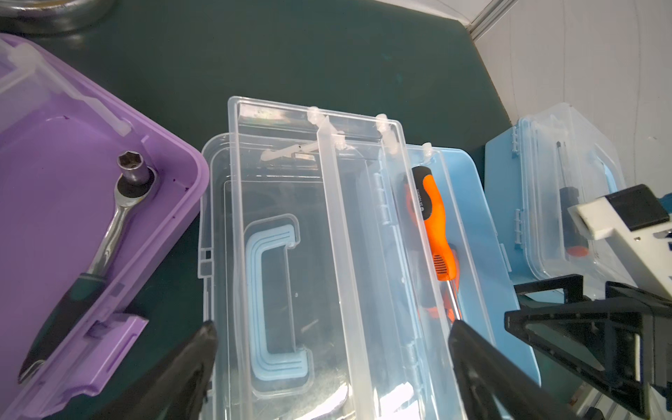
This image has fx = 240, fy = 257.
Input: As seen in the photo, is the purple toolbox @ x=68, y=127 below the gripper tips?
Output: No.
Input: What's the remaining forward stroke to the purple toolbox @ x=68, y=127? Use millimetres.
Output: Approx. 146 millimetres.
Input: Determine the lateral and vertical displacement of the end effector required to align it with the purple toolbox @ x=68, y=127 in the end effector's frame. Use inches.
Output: Shift 9.0 inches left and 2.1 inches up.
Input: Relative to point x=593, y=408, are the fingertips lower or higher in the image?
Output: In the image, the fingertips appear higher than point x=593, y=408.
